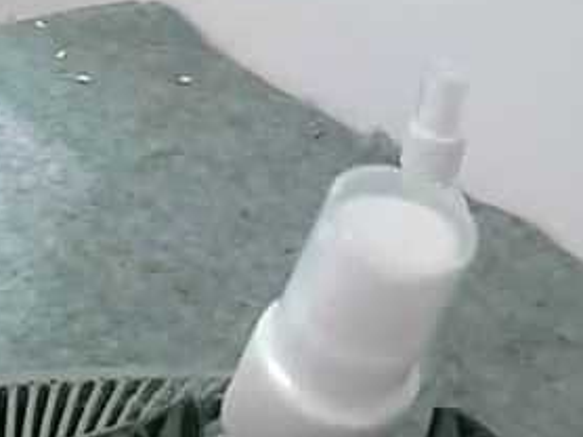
Input: Give the depth of the spot at (55, 316) relative to the camera.
Options: 40 cm | 82 cm | 169 cm
Output: 40 cm
Input: I'm trying to tell which is farther from the camera, the spot at (481, 339) or the spot at (53, 78).
Options: the spot at (53, 78) | the spot at (481, 339)
Output: the spot at (53, 78)
Input: What distance is the spot at (162, 28) from the camera at?
Options: 123 cm | 61 cm | 30 cm
Output: 61 cm
Input: So how far away from us is the spot at (128, 402) in this picture?
Options: 17 cm | 3 cm | 9 cm | 5 cm
Output: 17 cm
Input: The spot at (38, 330) or the spot at (409, 82): which one is nearer the camera?
Options: the spot at (409, 82) | the spot at (38, 330)
Output: the spot at (38, 330)
